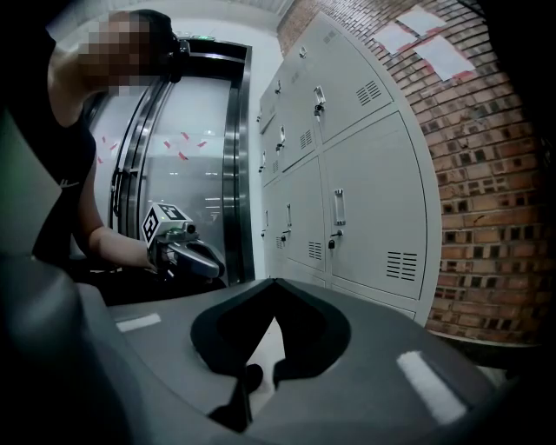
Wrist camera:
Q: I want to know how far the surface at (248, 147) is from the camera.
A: 93.6 centimetres
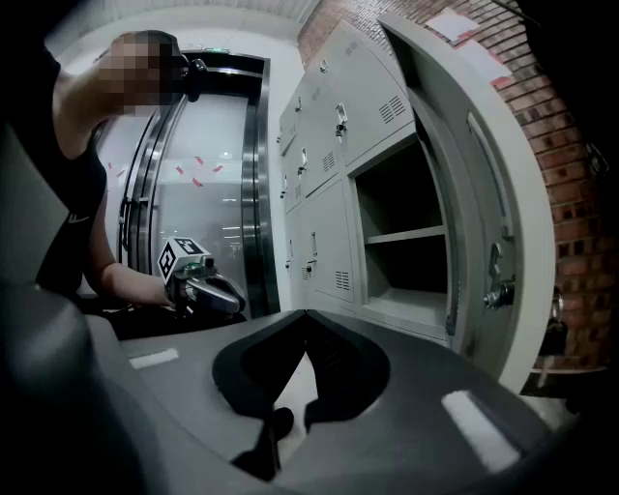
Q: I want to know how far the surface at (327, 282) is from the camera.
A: 57.0 centimetres
